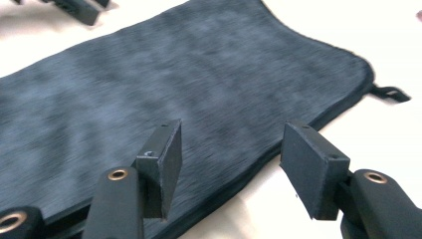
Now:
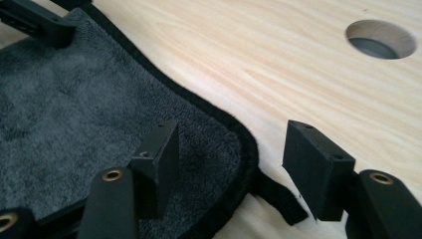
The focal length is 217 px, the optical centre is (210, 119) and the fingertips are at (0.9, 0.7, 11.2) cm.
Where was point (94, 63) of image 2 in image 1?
[243, 17]
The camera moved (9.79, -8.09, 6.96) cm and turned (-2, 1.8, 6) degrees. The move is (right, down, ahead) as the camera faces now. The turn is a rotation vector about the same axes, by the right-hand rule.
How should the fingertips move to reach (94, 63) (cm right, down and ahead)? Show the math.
Match in image 1: (243, 17)
Lens distortion: small
With the camera's turn undone = (243, 17) rotated by (2, -1.8, -6) degrees = (225, 5)
Shift in x = 225 - 94 = 131 px
Pixels from centre = 225 - 210 = 15 px
Depth = (focal length × move right - pixels from centre × move ahead) / shift = (217 × 9.79 - 15 × 6.96) / 131 = (2124.43 - 104.4) / 131 = 2020.03 / 131 = 15.4 cm
Right of the camera = (x - centre x) × depth / focal length = (94 - 210) × 15.4 / 217 = -8.2 cm
Down from the camera = (y - centre y) × depth / focal length = (63 - 119) × 15.4 / 217 = -4.0 cm
Offset = (right, down, depth) - fingertips = (-8.2, -4.0, 15.4) - (0.9, 0.7, 11.2) = (-9.1, -4.7, 4.2) cm
Would the fingertips close on that exact spot? no
